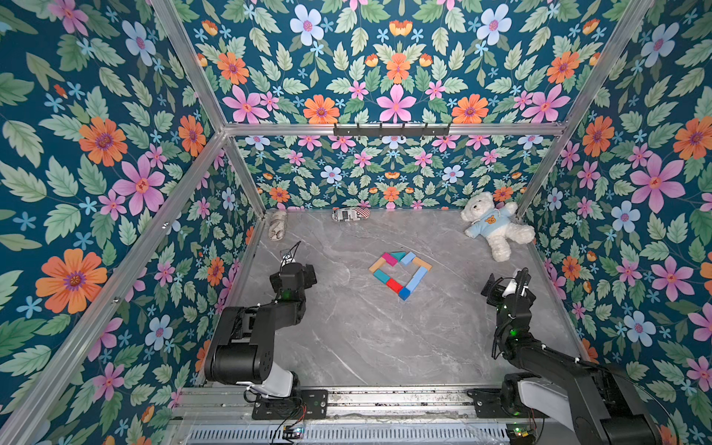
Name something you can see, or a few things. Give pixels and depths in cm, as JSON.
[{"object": "magenta rectangular block", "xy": [390, 259], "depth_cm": 105.0}, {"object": "teal rectangular block", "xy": [379, 274], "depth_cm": 101.7}, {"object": "white teddy bear blue shirt", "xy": [490, 220], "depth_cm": 107.2}]
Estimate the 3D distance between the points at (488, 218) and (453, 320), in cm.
43.9
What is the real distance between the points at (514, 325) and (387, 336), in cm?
38.6
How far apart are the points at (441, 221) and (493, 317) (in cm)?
45.1
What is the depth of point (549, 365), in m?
0.542
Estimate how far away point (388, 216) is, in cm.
120.7
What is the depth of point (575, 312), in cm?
93.6
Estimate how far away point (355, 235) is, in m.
1.143
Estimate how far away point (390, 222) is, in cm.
119.1
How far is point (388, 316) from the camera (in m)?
0.920
